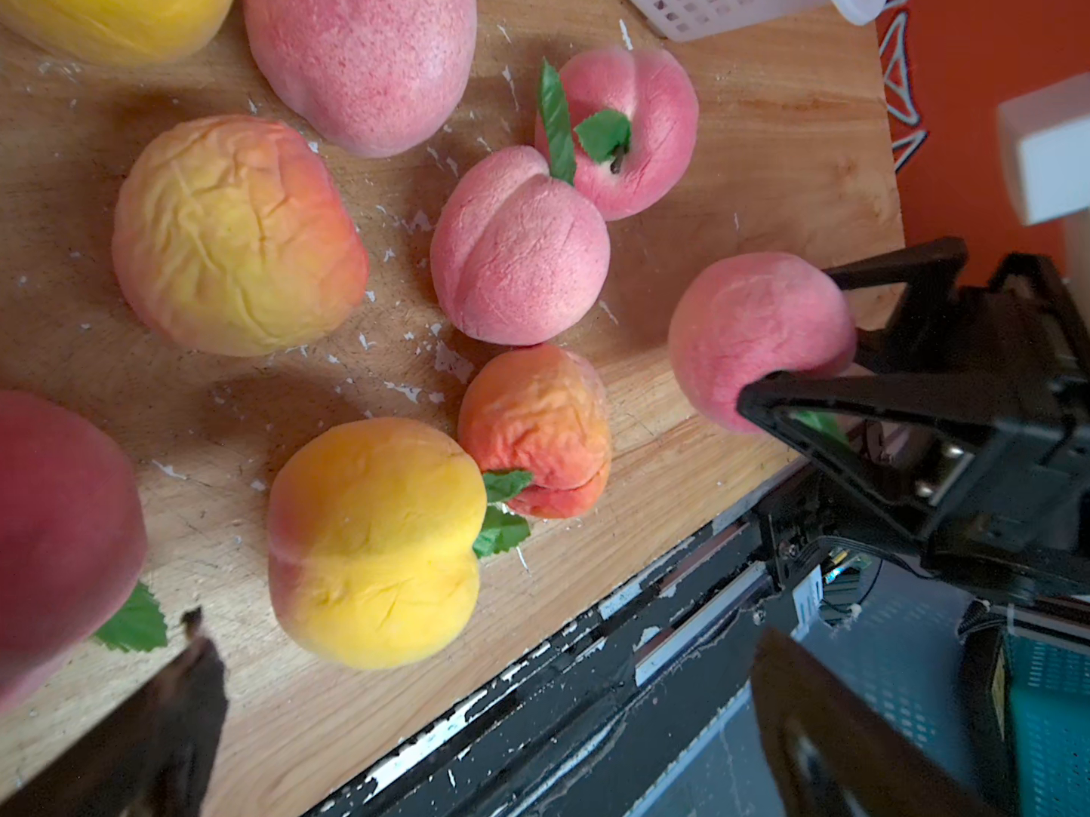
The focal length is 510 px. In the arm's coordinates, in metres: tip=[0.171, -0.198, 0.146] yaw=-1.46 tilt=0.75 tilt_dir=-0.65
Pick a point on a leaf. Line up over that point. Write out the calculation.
Leaf: pixel (133, 631)
Spot straight below the gripper: (358, 572)
Error right in the picture ≈ -0.054 m
Error up in the picture ≈ -0.017 m
Picture right, in the arm's axes = (cos(yaw), sin(yaw)) = (cos(-1.46), sin(-1.46)) = (0.111, -0.994)
Picture up, in the arm's axes = (-sin(yaw), cos(yaw)) = (0.994, 0.111)
Move = error right · picture right + error up · picture up = -0.054 · (0.111, -0.994) + (-0.017) · (0.994, 0.111) = (-0.023, 0.052) m
Target = tip + move = (0.171, -0.198) + (-0.023, 0.052) = (0.148, -0.146) m
Distance to move = √((-0.023)² + 0.052²) = 0.057 m
Lined up already (within 0.02 m)? 0.057 ≥ 0.02, so no
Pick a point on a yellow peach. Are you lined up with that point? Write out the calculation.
Yellow peach: pixel (380, 496)
Spot straight below the gripper: (358, 572)
Error right in the picture ≈ 0.007 m
Error up in the picture ≈ 0.019 m
Picture right, in the arm's axes = (cos(yaw), sin(yaw)) = (cos(-1.46), sin(-1.46)) = (0.111, -0.994)
Picture up, in the arm's axes = (-sin(yaw), cos(yaw)) = (0.994, 0.111)
Move = error right · picture right + error up · picture up = 0.007 · (0.111, -0.994) + 0.019 · (0.994, 0.111) = (0.020, -0.005) m
Target = tip + move = (0.171, -0.198) + (0.020, -0.005) = (0.191, -0.203) m
Distance to move = √(0.020² + (-0.005)²) = 0.021 m
Lined up (within 0.02 m)? 0.021 ≥ 0.02, so no
